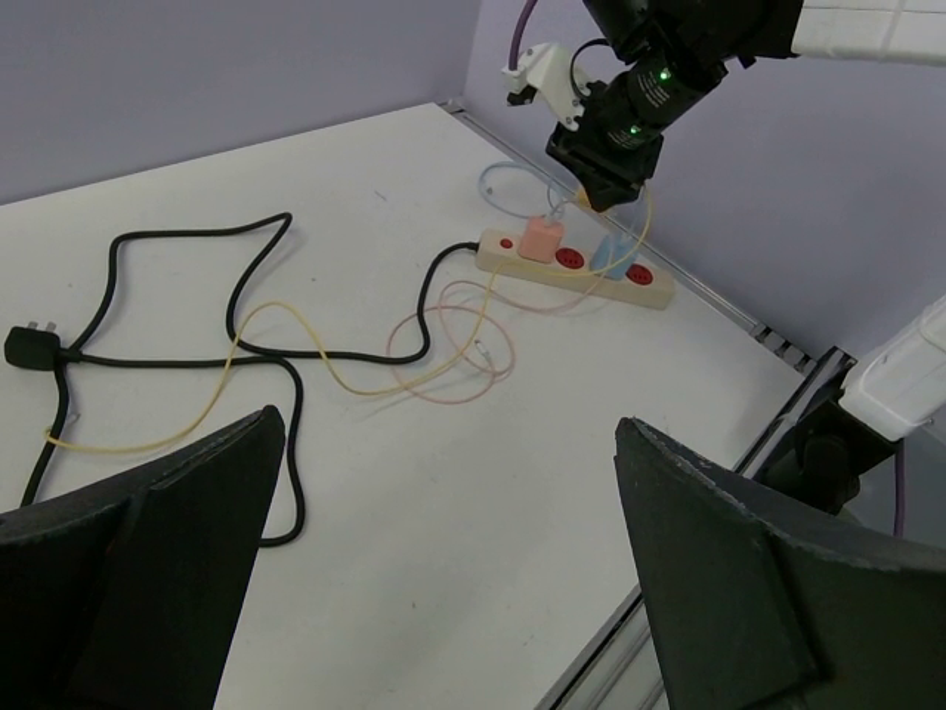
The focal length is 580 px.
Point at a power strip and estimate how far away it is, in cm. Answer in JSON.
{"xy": [648, 287], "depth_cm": 70.9}
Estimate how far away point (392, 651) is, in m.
0.412
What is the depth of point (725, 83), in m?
0.706
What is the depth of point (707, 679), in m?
0.092
